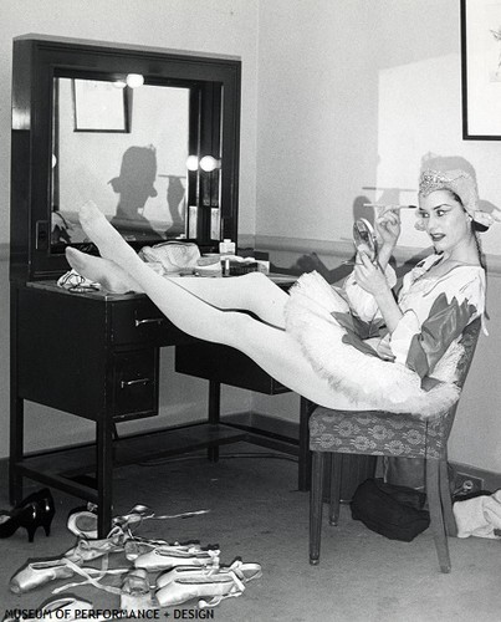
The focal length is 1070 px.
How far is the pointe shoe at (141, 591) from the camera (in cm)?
317.8
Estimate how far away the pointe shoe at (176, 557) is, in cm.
342.0
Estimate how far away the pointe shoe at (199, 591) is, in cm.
322.7
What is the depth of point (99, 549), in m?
3.547
